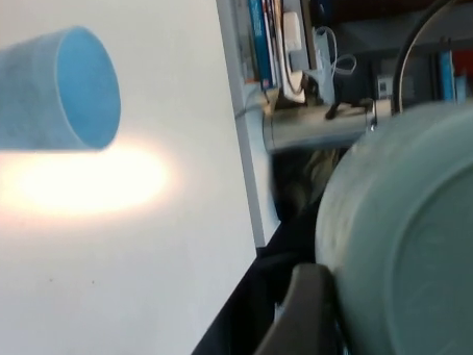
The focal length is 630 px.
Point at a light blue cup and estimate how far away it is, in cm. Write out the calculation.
Position in the image: (44, 94)
Edge pixels: (36, 37), (36, 149)
Size in pixels = 149 − 37 = 112 px
Actual size ≈ 6.8 cm
Distance = focal length × actual size / size in pixels = 630 × 6.8 / 112 = 38.2 cm
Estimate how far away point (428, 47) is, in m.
2.136
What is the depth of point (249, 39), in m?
0.976
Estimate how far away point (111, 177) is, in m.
0.580
